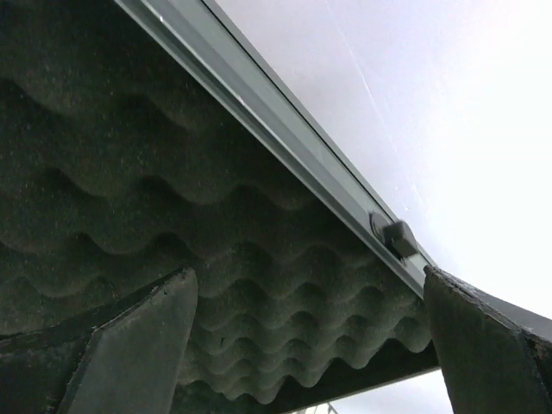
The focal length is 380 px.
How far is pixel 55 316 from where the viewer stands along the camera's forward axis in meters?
0.20

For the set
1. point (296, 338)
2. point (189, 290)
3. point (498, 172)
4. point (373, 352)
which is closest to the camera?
point (189, 290)

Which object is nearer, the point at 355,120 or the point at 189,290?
the point at 189,290

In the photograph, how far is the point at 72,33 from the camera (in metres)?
0.10

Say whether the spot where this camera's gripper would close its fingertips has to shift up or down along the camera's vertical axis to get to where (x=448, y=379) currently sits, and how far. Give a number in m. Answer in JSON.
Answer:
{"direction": "down", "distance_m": 0.027}

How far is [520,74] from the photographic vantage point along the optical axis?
0.522 ft

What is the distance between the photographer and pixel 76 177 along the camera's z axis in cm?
13.7

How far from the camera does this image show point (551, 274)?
0.775ft

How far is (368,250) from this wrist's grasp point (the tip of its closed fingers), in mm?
37

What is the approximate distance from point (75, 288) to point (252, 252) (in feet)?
0.28

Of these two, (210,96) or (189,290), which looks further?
(189,290)

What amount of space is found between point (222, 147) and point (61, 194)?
65 mm

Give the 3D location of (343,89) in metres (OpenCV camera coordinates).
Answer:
(0.035, -0.060, 0.190)

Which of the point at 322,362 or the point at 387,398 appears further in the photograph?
the point at 387,398

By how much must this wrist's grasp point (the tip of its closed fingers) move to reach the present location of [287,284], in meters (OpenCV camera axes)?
(-0.007, 0.011, 0.045)

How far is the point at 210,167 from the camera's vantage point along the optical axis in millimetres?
137

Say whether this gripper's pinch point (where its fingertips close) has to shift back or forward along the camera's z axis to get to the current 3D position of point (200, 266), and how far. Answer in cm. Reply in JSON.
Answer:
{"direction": "forward", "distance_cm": 3.3}

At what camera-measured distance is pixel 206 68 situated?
91 mm

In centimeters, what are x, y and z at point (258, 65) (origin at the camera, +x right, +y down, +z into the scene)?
(-0.5, -4.6, 12.2)

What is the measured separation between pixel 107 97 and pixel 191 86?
2.6cm

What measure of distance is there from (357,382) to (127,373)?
23.4 centimetres

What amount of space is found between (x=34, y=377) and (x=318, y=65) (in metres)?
0.17

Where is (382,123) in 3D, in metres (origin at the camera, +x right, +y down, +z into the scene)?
(0.057, -0.045, 0.196)

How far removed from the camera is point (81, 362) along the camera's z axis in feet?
0.25

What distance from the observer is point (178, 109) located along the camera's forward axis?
0.11 metres

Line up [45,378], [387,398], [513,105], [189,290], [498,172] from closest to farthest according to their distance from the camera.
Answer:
[45,378], [189,290], [513,105], [498,172], [387,398]

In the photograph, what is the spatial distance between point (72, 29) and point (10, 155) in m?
0.06
